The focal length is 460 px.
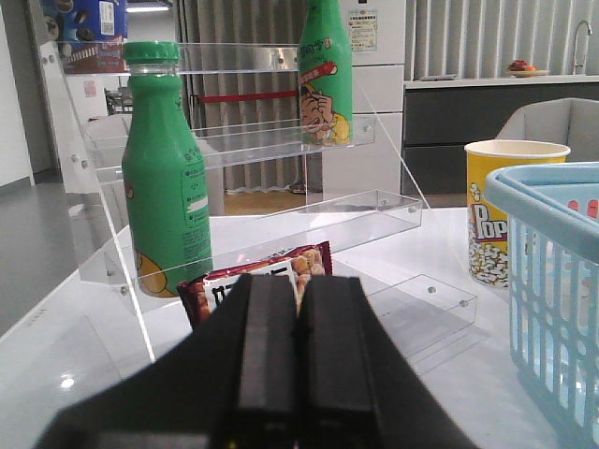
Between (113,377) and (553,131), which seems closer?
(113,377)

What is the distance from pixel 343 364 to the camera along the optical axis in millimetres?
79

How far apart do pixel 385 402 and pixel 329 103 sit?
19.23 inches

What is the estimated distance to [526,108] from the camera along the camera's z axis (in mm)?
1601

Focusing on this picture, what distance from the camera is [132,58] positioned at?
344 millimetres

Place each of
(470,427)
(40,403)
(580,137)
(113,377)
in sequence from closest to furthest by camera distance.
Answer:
(470,427) → (40,403) → (113,377) → (580,137)

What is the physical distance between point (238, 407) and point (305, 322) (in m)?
0.03

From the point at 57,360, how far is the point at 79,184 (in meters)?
0.18

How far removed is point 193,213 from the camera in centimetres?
37.7

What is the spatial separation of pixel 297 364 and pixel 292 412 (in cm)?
1.3

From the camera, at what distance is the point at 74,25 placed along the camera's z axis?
1.445ft

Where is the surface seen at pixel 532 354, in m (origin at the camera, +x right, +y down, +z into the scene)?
(0.195, 0.127, 0.389)

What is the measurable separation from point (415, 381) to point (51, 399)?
17.62 inches

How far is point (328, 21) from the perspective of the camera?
521mm

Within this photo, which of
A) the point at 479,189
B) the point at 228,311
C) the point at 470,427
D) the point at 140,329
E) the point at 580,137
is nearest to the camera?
the point at 228,311

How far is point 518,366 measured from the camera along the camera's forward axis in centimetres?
41.9

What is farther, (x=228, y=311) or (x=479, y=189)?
(x=479, y=189)

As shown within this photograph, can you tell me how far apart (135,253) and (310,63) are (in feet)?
0.96

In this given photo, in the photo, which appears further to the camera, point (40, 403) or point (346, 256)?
point (346, 256)

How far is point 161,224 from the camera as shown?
14.53 inches

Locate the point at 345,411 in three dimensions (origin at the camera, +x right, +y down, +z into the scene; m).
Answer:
(0.007, 0.031, 0.069)

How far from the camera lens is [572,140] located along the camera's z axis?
5.136 ft

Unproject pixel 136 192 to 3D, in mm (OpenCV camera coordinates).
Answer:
(-130, -9, 366)
